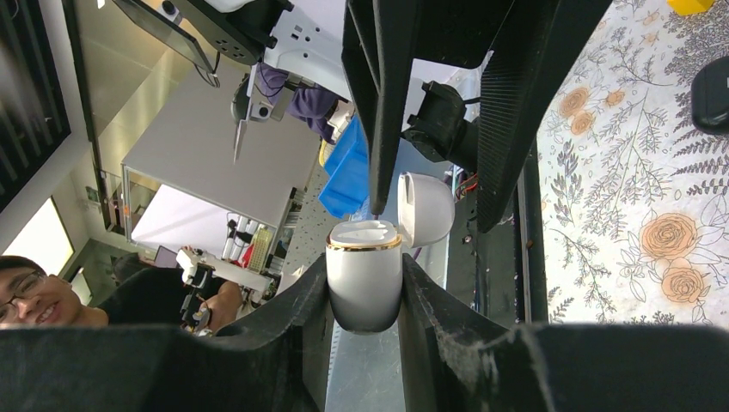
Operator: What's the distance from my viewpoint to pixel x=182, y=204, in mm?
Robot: 3311 millimetres
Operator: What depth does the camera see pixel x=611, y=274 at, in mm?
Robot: 319 millimetres
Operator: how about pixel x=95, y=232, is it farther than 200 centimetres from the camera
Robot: yes
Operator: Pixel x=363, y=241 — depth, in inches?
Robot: 4.1 inches
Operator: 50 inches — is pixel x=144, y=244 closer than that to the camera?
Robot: no
